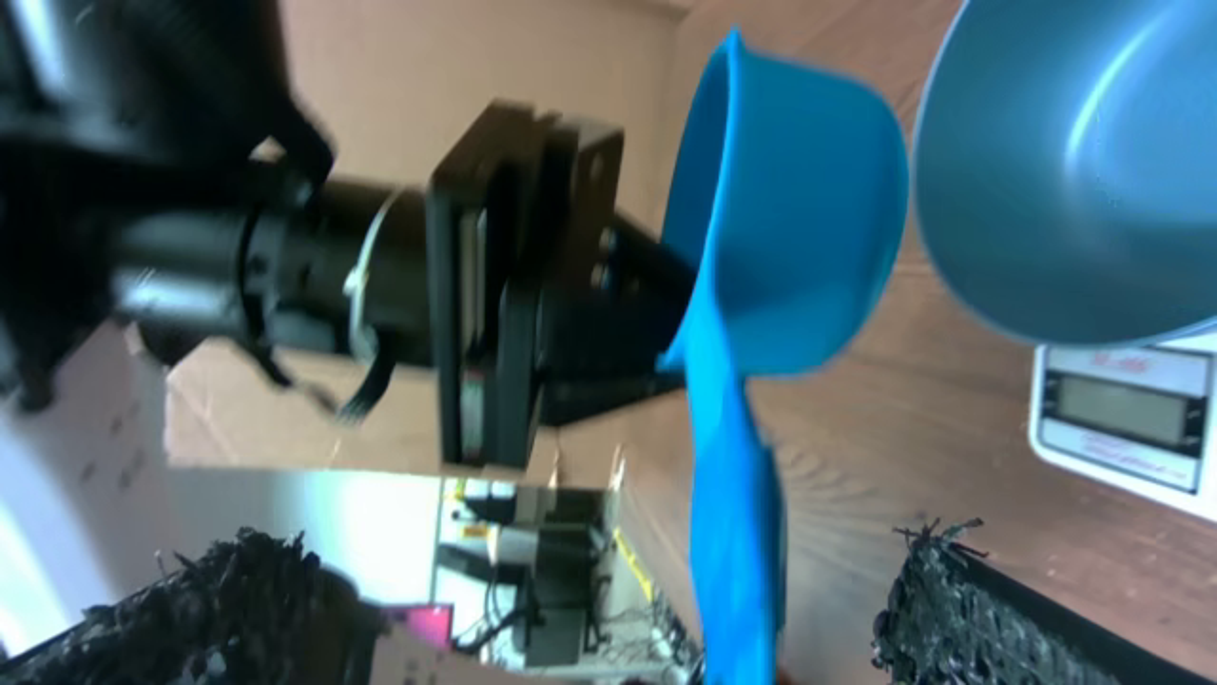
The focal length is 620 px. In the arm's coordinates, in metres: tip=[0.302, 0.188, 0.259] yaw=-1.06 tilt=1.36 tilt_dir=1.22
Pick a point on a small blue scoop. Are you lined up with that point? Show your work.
Small blue scoop: at (788, 198)
Going straight down, the gripper lands: right of the picture
Error right in the picture ≈ 0.009 m, ignoring height (the point only appears left of the landing spot because of the viewpoint)
Error up in the picture ≈ 0.071 m
Picture right, in the arm's axes = (cos(yaw), sin(yaw)) = (cos(-1.06), sin(-1.06)) = (0.489, -0.872)
Picture up, in the arm's axes = (-sin(yaw), cos(yaw)) = (0.872, 0.489)
Move = error right × picture right + error up × picture up = 0.009 × (0.489, -0.872) + 0.071 × (0.872, 0.489) = (0.066, 0.027) m
Target = tip + move = (0.302, 0.188) + (0.066, 0.027) = (0.368, 0.215) m
Distance to move = √(0.066² + 0.027²) = 0.071 m
Lined up (within 0.02 m)? 0.071 ≥ 0.02, so no
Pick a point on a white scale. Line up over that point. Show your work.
White scale: at (1122, 417)
Going straight down, the gripper lands: right of the picture
Error right in the picture ≈ -0.076 m
Error up in the picture ≈ 0.068 m
Picture right, in the arm's axes = (cos(yaw), sin(yaw)) = (cos(-1.06), sin(-1.06)) = (0.489, -0.872)
Picture up, in the arm's axes = (-sin(yaw), cos(yaw)) = (0.872, 0.489)
Move = error right × picture right + error up × picture up = -0.076 × (0.489, -0.872) + 0.068 × (0.872, 0.489) = (0.022, 0.100) m
Target = tip + move = (0.302, 0.188) + (0.022, 0.100) = (0.324, 0.288) m
Distance to move = √(0.022² + 0.100²) = 0.102 m
Lined up before moving (within 0.02 m)? 0.102 ≥ 0.02, so no
